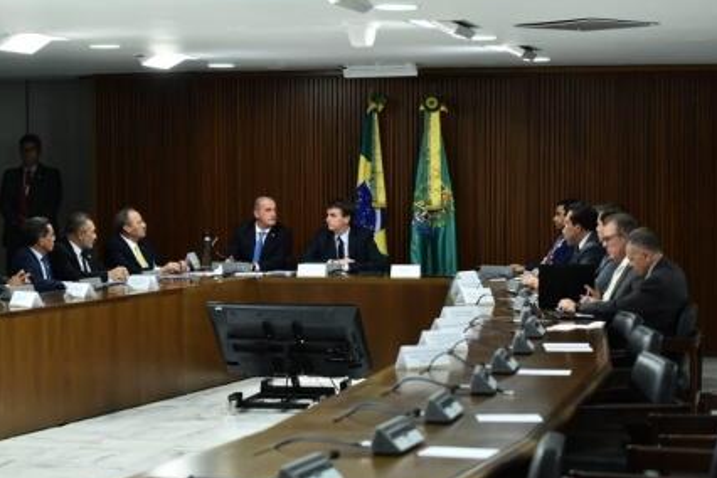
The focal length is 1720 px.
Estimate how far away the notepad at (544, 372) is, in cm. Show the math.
Edges: (517, 371), (571, 373)
True size ≈ 20.7 cm
Size in the image = √((571 - 517)² + (373 - 371)²) = 54 px
Distance = focal length × true size / size in the image = 1720 × 20.7 / 54 = 659.3 cm
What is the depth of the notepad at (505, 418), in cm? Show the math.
Edges: (475, 418), (543, 418)
True size ≈ 20.9 cm
Size in the image = 543 - 475 = 68 px
Distance = focal length × true size / size in the image = 1720 × 20.9 / 68 = 528.6 cm
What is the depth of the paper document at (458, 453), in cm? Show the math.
Edges: (418, 451), (495, 454)
True size ≈ 21.0 cm
Size in the image = √((495 - 418)² + (454 - 451)²) = 77 px
Distance = focal length × true size / size in the image = 1720 × 21.0 / 77 = 469.1 cm
